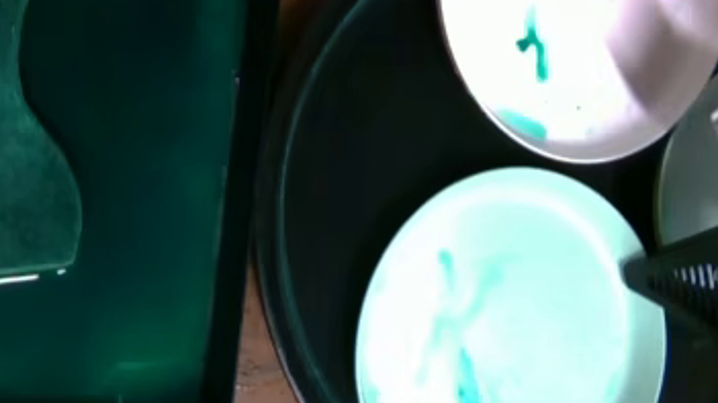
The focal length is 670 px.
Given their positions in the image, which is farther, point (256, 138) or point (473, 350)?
point (473, 350)

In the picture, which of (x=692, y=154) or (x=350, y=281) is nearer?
(x=350, y=281)

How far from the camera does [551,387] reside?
367mm

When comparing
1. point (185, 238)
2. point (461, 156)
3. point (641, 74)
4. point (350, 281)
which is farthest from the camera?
point (641, 74)

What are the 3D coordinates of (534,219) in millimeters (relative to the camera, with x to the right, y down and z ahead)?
(95, 10, 366)

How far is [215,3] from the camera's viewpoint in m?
0.312

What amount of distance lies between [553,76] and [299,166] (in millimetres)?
150

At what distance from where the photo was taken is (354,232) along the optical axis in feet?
1.080

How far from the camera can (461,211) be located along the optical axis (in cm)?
34.9

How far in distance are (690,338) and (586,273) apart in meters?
0.091

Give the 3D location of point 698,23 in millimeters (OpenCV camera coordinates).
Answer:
(190, -100, 386)

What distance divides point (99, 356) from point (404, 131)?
0.594ft

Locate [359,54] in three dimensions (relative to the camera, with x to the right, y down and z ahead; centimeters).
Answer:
(-0.1, -7.2, 33.4)

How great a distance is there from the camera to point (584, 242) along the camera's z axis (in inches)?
14.83

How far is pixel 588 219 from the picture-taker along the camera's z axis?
37.2cm

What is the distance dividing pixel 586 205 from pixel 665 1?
0.415ft

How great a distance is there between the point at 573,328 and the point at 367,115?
0.167 m

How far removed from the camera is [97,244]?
287 mm

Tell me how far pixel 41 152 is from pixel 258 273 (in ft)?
0.353

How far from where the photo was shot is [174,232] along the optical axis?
30.0cm

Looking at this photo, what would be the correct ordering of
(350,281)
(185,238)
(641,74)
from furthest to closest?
1. (641,74)
2. (350,281)
3. (185,238)

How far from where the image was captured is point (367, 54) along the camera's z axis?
13.24 inches

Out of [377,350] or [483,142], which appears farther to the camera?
[483,142]
